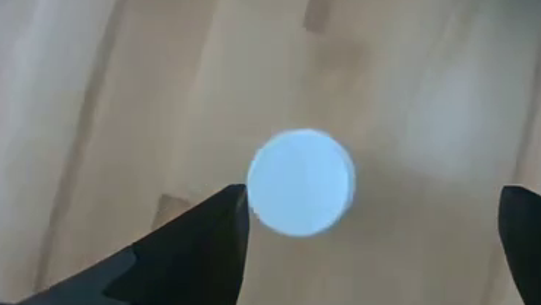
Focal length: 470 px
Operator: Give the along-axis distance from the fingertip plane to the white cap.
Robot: The white cap is 5 centimeters ahead.
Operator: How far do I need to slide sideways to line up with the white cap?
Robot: For the white cap: 2 centimeters to the left.
